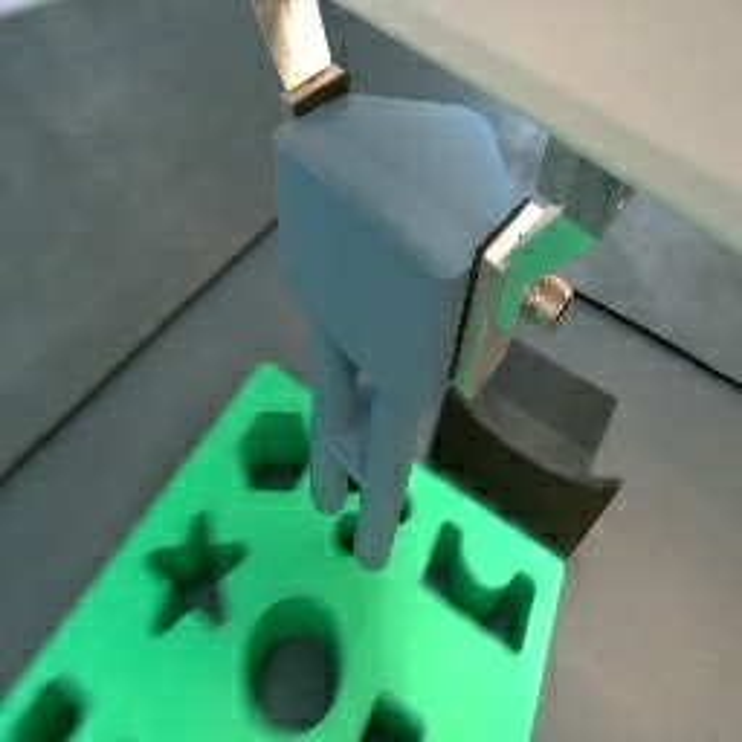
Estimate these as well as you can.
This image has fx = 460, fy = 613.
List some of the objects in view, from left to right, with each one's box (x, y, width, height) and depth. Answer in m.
green shape sorting board: [0, 365, 562, 377], 0.274 m
black curved block: [429, 342, 191, 214], 0.373 m

